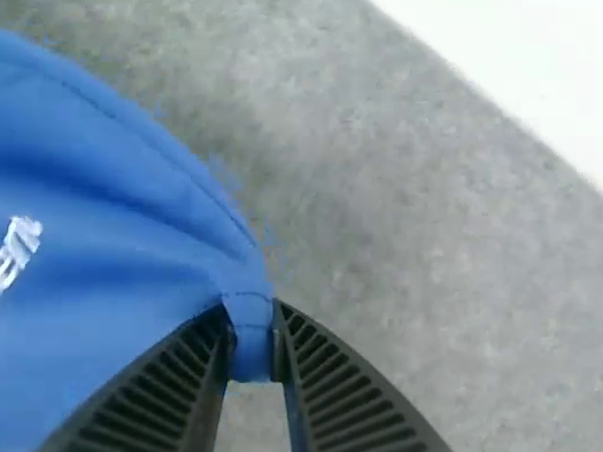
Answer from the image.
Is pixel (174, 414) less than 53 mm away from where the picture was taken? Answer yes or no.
no

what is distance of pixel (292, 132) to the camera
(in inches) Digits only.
12.3

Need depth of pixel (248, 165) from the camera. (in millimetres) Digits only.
298

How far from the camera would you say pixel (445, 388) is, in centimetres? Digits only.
34.5

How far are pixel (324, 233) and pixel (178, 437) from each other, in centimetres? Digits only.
23.2

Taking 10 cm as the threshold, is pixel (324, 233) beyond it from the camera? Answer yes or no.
yes

